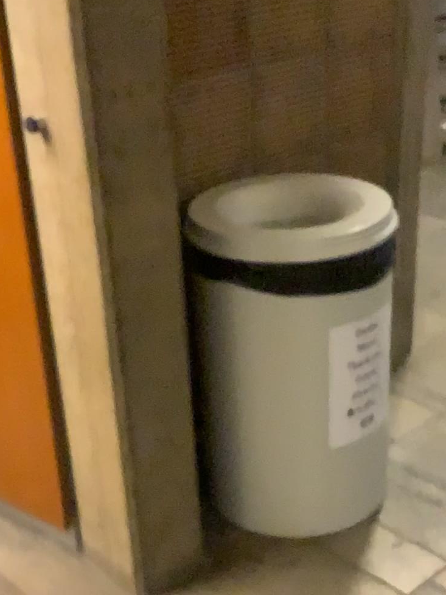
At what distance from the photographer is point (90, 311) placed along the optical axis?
1.84 meters

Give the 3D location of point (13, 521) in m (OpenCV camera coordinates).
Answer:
(-0.50, 0.53, 2.32)

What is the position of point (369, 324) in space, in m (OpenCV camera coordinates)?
(0.31, 0.06, 2.08)

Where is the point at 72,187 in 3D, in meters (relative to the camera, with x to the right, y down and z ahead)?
(-0.27, -0.20, 1.78)

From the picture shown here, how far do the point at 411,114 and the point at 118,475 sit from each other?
136 cm

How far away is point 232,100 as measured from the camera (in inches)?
91.3

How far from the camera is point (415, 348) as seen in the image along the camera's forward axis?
10.1 feet

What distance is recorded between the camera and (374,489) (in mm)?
2304

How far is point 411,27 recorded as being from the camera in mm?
2602

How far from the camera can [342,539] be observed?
2232 mm

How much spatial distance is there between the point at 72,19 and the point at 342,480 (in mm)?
1152

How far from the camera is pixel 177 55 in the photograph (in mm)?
2159

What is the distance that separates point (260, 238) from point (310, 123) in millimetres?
531

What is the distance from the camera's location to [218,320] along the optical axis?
2.06 meters

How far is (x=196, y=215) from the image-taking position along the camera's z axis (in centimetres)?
223
